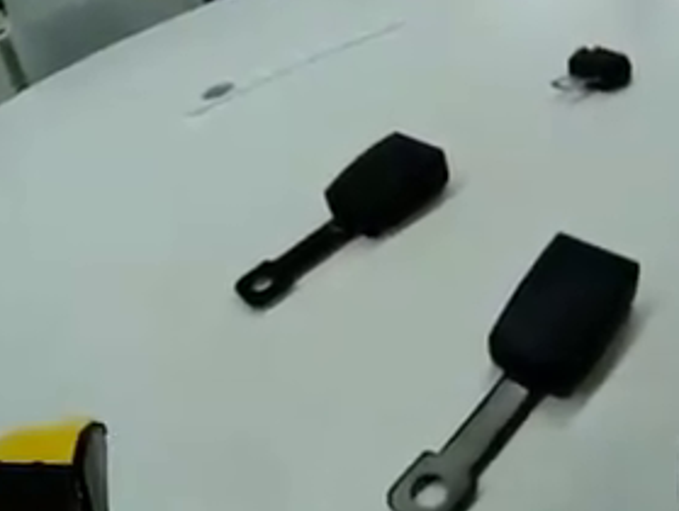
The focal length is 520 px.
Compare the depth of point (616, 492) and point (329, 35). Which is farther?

Point (329, 35)

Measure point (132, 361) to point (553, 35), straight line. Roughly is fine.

0.53 meters

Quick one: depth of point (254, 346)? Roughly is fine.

0.28 meters

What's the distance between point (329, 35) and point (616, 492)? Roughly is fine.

0.62 meters

